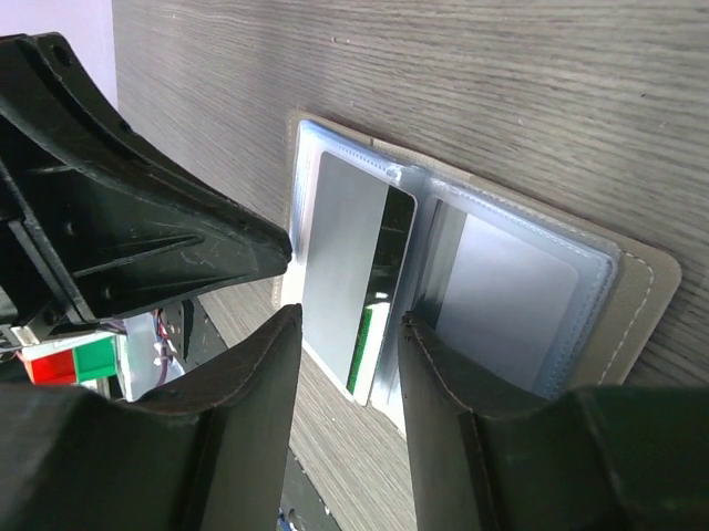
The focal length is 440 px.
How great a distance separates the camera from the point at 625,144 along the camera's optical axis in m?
0.095

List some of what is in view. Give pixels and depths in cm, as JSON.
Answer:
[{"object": "holder", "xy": [637, 290], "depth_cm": 9.6}]

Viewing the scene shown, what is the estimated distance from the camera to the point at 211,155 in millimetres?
307

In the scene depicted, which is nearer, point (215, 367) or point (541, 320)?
point (215, 367)

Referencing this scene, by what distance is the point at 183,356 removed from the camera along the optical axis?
16.78 inches

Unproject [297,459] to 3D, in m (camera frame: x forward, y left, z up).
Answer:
(0.257, 0.035, -0.116)

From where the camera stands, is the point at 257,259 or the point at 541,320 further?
the point at 257,259

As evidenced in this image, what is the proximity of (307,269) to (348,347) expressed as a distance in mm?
40

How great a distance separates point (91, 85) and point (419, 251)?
139mm

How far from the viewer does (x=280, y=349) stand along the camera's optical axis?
10.7cm

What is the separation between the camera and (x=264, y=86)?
0.228 meters

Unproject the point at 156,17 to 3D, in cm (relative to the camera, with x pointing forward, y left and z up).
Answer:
(37.3, 17.4, 21.6)

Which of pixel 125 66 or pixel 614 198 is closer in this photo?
pixel 614 198

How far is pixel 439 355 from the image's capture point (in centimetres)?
9.9

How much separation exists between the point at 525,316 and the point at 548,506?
0.278 ft

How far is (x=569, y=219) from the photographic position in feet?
0.351

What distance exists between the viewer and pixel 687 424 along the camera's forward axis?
3.3cm

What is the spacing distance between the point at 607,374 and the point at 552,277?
27 mm
